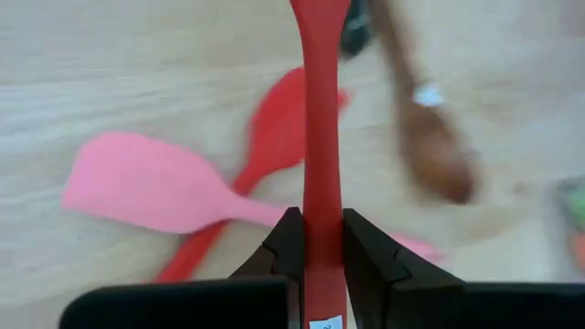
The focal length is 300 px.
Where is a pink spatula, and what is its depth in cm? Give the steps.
Position in the image: (143, 183)
Edge pixels: (167, 231), (187, 150)
Apparent size = √((187 − 167)² + (231 − 150)²) = 83 px
Actual size ≈ 4.0 cm
Depth = focal length × actual size ÷ apparent size = 300 × 4.0 ÷ 83 = 14.5 cm
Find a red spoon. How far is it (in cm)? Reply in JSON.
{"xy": [277, 123], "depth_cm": 16.2}
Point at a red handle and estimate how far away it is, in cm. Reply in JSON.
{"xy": [187, 259], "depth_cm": 14.0}
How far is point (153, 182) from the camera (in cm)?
13.7
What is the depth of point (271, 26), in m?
0.166
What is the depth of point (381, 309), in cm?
6.5
